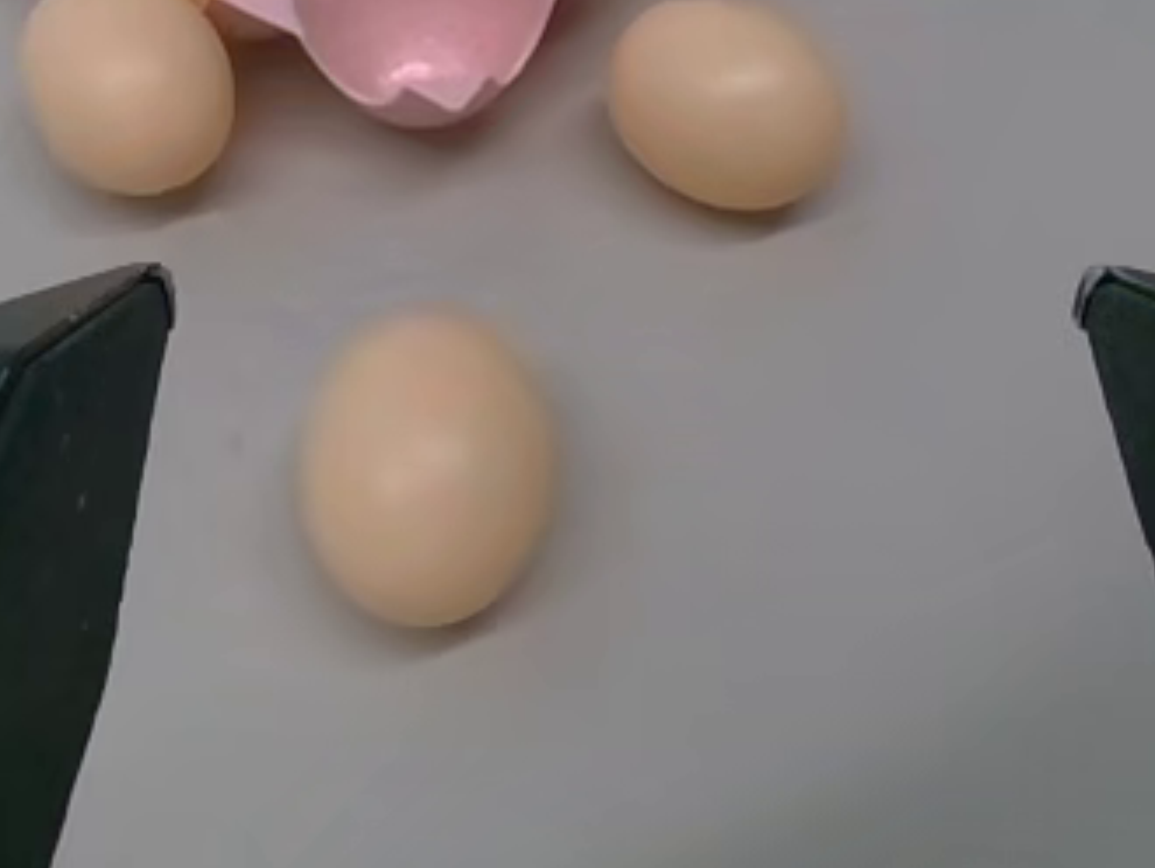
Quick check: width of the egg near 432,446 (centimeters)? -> 3.8 centimeters
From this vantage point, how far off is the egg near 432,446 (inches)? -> 7.7 inches
